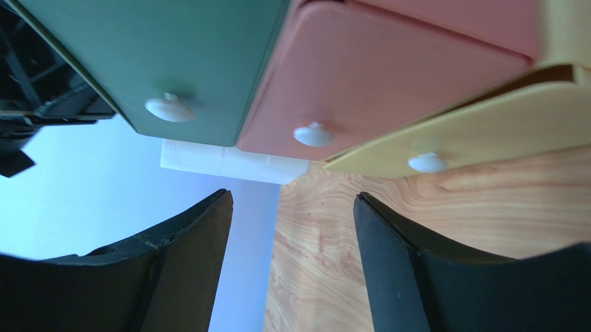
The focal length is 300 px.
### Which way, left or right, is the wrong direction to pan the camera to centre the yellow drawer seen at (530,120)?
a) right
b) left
b)

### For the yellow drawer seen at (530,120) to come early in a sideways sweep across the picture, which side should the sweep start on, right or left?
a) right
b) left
a)

